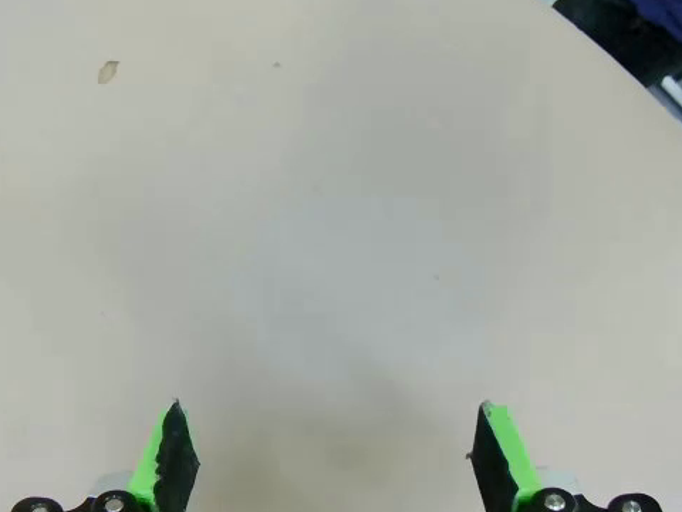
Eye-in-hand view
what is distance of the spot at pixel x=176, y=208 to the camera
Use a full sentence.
Relative to the camera, the spot at pixel x=176, y=208 sits at a depth of 25.3 centimetres.
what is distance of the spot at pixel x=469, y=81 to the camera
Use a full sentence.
Relative to the camera, the spot at pixel x=469, y=81 sits at a depth of 29.7 centimetres.
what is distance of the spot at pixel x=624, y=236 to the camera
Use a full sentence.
Relative to the camera, the spot at pixel x=624, y=236 sits at a depth of 29.5 centimetres.
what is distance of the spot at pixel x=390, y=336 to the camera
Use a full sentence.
Relative to the camera, the spot at pixel x=390, y=336 sits at a depth of 25.9 centimetres.
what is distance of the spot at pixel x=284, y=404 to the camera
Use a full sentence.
Relative to the camera, the spot at pixel x=284, y=404 sits at a depth of 24.3 centimetres.
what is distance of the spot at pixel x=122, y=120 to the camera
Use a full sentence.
Relative to the camera, the spot at pixel x=122, y=120 sits at a depth of 25.7 centimetres.
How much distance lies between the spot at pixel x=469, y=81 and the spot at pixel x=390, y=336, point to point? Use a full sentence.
Measured in 3D, the distance from the spot at pixel x=469, y=81 to the spot at pixel x=390, y=336 is 16.1 centimetres.
